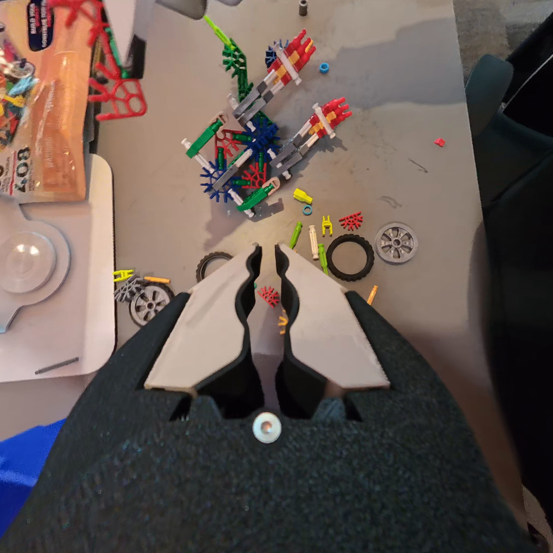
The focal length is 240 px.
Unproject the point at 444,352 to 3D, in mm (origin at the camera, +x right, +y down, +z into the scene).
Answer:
(153, 69, 228)

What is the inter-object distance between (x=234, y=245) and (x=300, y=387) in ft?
0.618

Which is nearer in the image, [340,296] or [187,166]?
[340,296]

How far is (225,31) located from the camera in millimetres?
268

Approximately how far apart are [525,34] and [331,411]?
2.249 m

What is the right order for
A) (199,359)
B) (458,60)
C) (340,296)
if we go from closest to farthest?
(199,359)
(340,296)
(458,60)

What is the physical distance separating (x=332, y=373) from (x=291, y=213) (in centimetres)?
20.0

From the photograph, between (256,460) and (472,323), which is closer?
(256,460)

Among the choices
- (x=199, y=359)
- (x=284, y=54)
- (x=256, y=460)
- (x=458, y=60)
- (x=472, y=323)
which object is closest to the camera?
(x=256, y=460)

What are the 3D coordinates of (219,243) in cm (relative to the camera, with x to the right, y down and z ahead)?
(-5.8, -3.3, 24.4)

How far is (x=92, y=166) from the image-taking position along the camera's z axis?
9.90 inches

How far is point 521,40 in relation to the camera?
4.282 ft

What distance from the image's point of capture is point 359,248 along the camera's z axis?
0.240 m

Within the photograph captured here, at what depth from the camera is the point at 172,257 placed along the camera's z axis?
0.798ft

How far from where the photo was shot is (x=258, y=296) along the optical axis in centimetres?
23.7

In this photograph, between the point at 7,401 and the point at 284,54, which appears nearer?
the point at 284,54

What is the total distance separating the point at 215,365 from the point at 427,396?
5.5 centimetres

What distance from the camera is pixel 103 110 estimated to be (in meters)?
0.261

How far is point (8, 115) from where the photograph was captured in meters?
0.256

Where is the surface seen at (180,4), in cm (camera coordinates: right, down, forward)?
(-5.2, -14.7, 12.9)

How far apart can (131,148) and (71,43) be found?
12.0 cm

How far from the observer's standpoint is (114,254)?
0.245m

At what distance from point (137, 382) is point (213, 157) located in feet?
0.806
